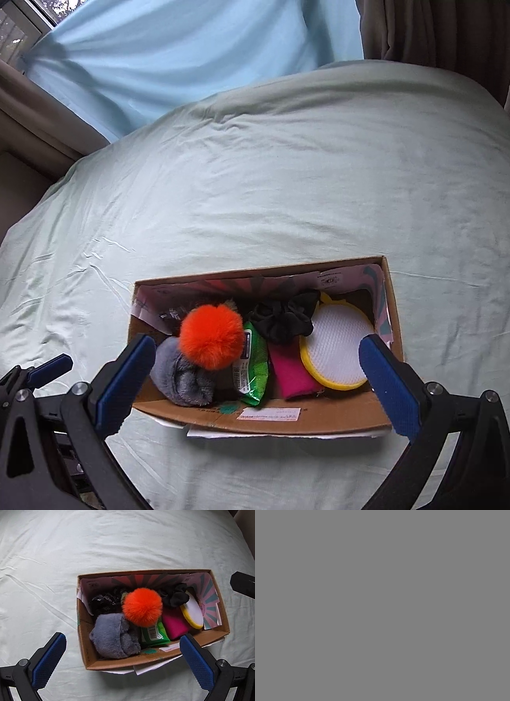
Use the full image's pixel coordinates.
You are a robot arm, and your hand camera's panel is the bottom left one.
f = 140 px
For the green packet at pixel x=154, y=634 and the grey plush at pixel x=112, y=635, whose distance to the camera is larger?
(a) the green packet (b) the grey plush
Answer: a
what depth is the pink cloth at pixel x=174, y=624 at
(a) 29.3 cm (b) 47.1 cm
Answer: a
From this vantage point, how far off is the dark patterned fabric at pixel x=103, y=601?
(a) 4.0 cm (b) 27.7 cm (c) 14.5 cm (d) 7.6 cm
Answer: b
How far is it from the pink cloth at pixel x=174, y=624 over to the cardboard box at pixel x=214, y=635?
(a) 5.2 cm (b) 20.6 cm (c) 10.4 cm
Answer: c
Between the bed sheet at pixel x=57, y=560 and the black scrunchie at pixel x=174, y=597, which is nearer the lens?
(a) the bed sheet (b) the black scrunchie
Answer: b
